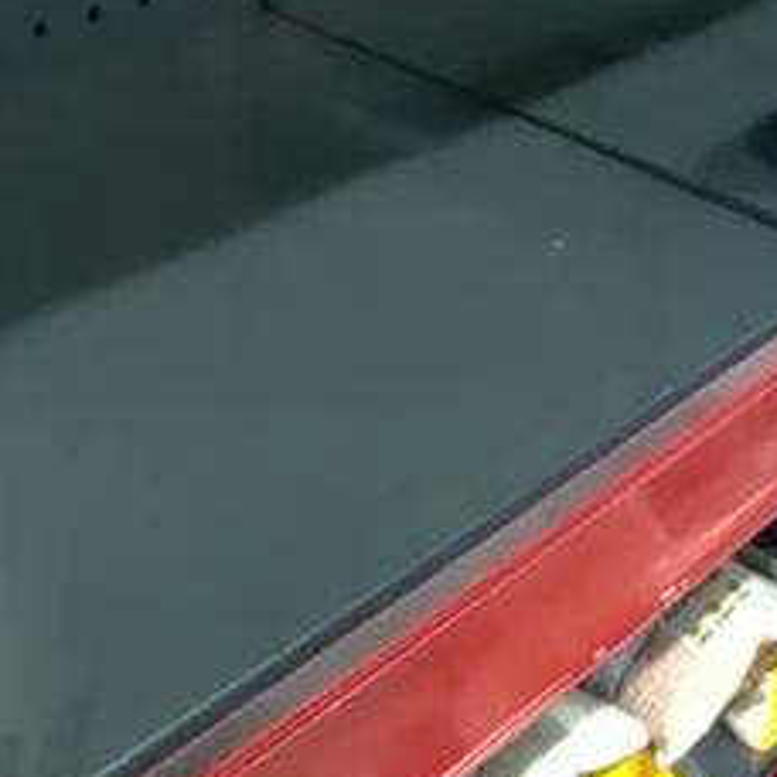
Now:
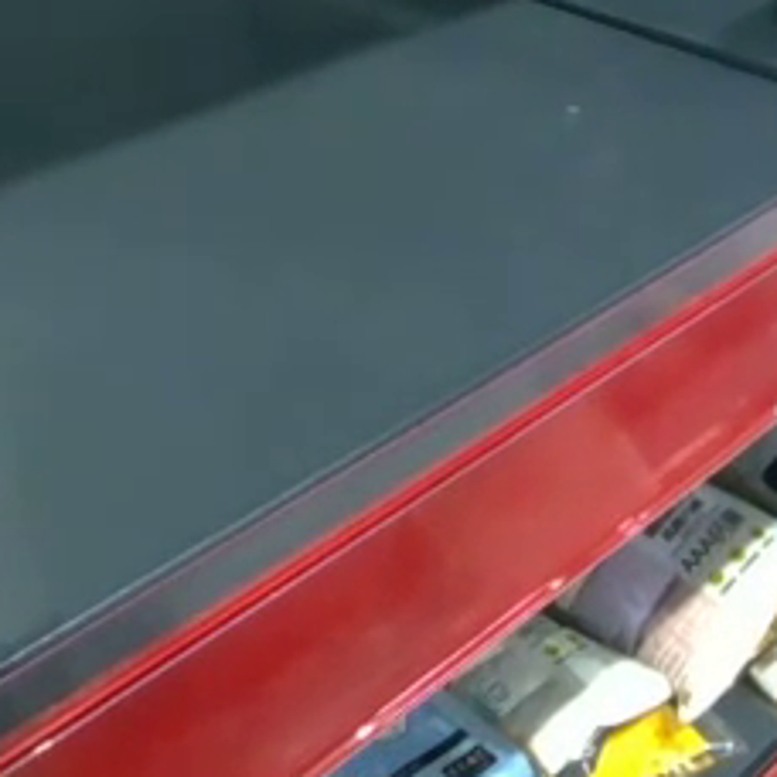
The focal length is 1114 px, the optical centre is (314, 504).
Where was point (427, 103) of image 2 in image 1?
[424, 236]
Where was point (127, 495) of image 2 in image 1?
[157, 647]
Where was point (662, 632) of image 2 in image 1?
[642, 680]
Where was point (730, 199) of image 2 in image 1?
[697, 347]
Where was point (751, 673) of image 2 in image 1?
[726, 719]
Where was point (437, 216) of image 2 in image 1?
[432, 361]
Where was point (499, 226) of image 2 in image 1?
[487, 373]
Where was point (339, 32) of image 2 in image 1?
[343, 154]
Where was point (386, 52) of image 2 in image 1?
[387, 178]
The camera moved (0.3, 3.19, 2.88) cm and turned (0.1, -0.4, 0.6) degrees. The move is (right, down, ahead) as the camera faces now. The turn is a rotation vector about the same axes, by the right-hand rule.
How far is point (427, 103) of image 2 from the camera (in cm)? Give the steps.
Match in image 1: (424, 236)
Lens distortion: small
With the camera's turn undone = (424, 236) rotated by (-0.1, 0.4, -0.6) degrees = (429, 237)
Shift in y = 237 - 103 = 134 px
Pixels from centre = 237 - 504 = -267 px
Depth = (focal length * move down - pixels from centre * move ahead) / shift = (1114 * 3.19 - (-267) * 2.88) / 134 = (3553.66 - (-768.96)) / 134 = 4322.62 / 134 = 32.3 cm
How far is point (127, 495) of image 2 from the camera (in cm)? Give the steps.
Match in image 1: (157, 647)
Lens distortion: small
With the camera's turn undone = (157, 647) rotated by (-0.1, 0.4, -0.6) degrees = (166, 650)
Shift in y = 650 - 495 = 155 px
Pixels from centre = 650 - 504 = 146 px
Depth = (focal length * move down - pixels from centre * move ahead) / shift = (1114 * 3.19 - 146 * 2.88) / 155 = (3553.66 - 420.48) / 155 = 3133.18 / 155 = 20.2 cm
